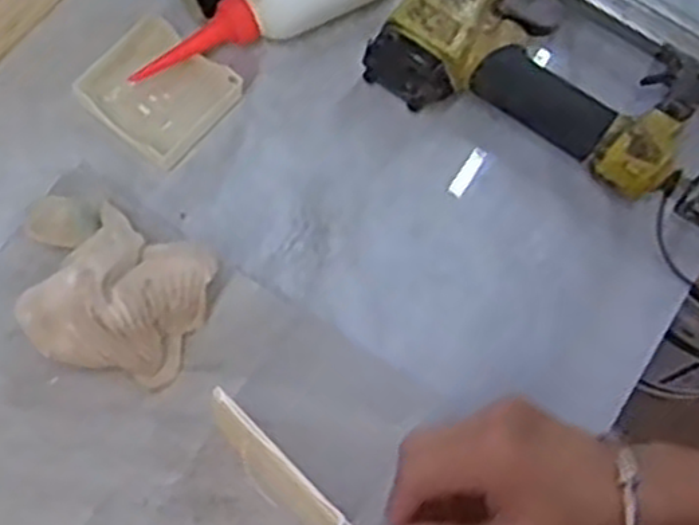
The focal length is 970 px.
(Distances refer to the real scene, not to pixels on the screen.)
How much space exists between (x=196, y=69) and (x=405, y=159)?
0.440 feet

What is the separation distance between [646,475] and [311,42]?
31.3 centimetres

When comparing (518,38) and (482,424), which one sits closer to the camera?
(482,424)

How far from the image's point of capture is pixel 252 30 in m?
0.564

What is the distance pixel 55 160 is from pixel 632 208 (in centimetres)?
33.3

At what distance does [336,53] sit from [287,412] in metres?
0.225

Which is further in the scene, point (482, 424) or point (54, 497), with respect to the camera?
point (54, 497)

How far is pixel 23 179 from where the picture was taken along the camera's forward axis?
0.545 m

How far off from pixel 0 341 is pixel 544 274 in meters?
0.300

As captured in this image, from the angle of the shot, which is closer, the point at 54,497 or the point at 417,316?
the point at 54,497

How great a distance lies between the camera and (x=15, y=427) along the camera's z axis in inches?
19.03

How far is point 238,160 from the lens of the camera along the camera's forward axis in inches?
22.21

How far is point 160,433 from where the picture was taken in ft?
1.622

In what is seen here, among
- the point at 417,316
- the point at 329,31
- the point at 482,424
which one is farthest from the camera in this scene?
the point at 329,31

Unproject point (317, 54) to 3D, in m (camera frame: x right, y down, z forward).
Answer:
(-0.020, -0.127, 0.592)

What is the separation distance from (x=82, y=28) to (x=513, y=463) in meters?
0.364

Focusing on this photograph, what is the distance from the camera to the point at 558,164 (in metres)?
0.578

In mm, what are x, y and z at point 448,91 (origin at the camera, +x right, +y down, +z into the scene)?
(55, -97, 559)

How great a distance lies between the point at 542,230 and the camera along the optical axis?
1.855 ft

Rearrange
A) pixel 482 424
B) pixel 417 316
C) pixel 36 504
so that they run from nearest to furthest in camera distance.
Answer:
pixel 482 424, pixel 36 504, pixel 417 316

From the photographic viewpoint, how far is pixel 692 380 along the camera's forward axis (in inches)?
46.77

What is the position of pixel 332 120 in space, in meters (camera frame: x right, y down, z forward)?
(-0.011, -0.085, 0.577)

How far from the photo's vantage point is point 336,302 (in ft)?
1.753
